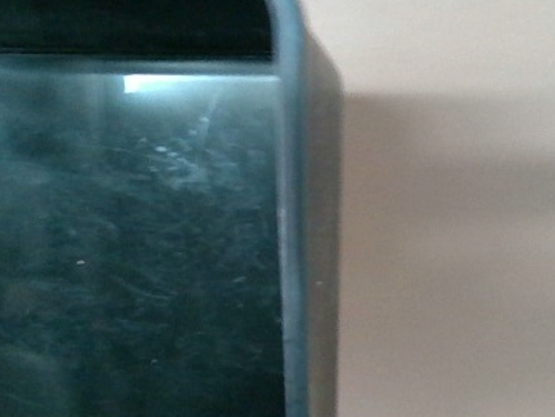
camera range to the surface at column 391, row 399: 322 mm.
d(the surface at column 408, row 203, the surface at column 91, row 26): 176 mm.
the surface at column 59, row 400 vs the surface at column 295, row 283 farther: The surface at column 59, row 400.
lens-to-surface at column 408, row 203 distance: 299 mm.
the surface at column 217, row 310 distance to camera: 238 mm.
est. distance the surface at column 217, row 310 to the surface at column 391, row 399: 138 mm.
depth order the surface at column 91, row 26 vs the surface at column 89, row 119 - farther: The surface at column 89, row 119.
